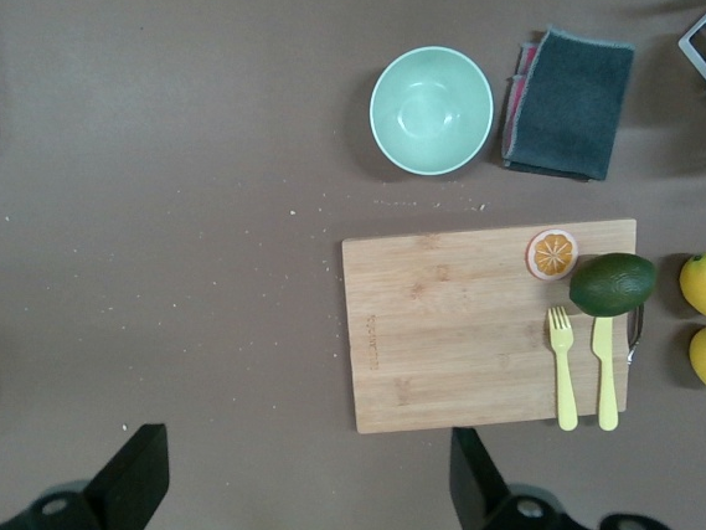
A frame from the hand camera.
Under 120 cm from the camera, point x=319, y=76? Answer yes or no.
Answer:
yes
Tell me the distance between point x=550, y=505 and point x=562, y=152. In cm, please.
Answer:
roughly 47.4 cm
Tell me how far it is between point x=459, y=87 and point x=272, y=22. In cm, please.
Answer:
roughly 20.6 cm
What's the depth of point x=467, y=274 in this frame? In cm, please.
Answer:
roughly 54.4 cm
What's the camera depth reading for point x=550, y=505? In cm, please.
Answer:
roughly 10.7 cm
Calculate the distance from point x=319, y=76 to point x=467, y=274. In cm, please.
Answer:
roughly 27.1 cm
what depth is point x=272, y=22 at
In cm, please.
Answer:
roughly 49.7 cm
